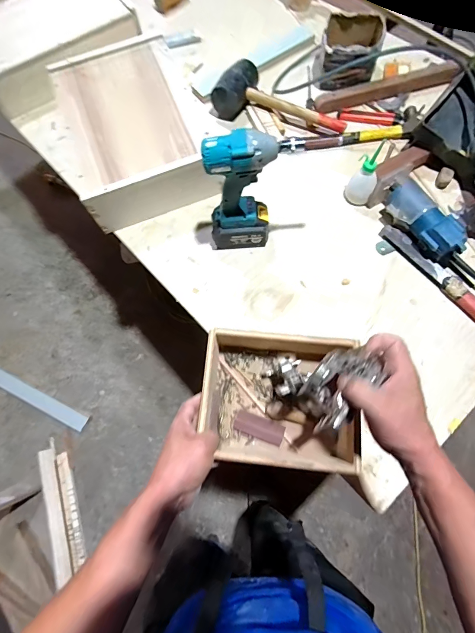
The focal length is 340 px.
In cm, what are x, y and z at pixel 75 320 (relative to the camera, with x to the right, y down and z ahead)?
(-75.7, 1.9, 156.7)

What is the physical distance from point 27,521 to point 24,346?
72.9 cm

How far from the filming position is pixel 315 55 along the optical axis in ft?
3.347

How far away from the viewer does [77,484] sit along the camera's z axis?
1.364 meters

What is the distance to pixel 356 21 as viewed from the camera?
3.067ft

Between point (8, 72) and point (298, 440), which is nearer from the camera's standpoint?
point (298, 440)

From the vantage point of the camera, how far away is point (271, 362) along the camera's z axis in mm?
542

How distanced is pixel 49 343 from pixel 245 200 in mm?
1288

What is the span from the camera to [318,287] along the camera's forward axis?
721mm

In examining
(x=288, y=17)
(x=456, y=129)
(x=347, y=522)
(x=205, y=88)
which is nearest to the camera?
(x=456, y=129)

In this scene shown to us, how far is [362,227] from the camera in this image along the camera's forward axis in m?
0.782

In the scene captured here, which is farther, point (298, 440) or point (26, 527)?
point (26, 527)

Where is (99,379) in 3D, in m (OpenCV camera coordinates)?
(-0.610, 0.277, 1.481)

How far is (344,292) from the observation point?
713mm

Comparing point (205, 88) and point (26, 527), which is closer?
point (205, 88)

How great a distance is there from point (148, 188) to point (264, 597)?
1.012 metres

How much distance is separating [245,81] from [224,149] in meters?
0.491

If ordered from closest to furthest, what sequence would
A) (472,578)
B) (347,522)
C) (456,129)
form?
1. (472,578)
2. (456,129)
3. (347,522)

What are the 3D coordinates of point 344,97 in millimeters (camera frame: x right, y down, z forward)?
(287, -586, 902)

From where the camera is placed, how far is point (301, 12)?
3.807 ft

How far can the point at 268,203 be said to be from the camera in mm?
785

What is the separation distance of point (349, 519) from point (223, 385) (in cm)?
107.8

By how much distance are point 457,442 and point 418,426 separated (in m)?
1.327
